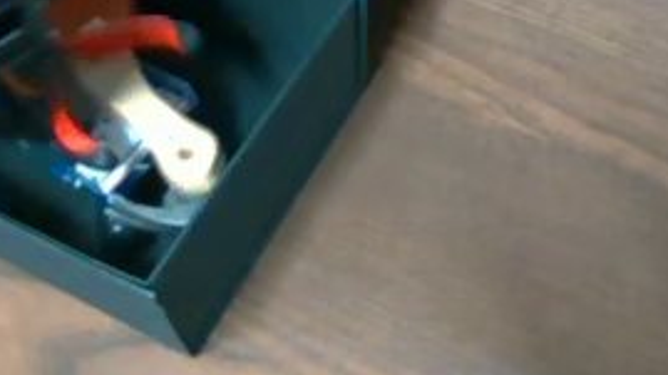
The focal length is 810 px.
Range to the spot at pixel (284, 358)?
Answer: 38.7 centimeters
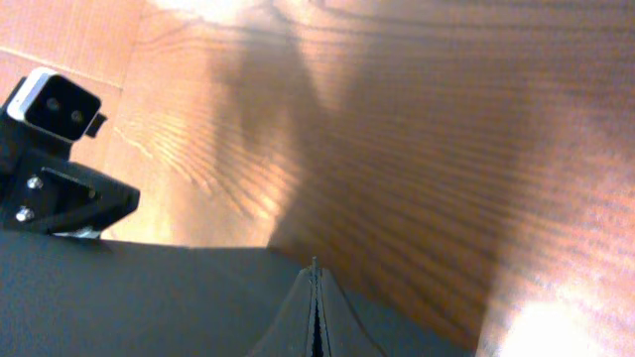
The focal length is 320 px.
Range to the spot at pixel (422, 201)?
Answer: 22.1 centimeters
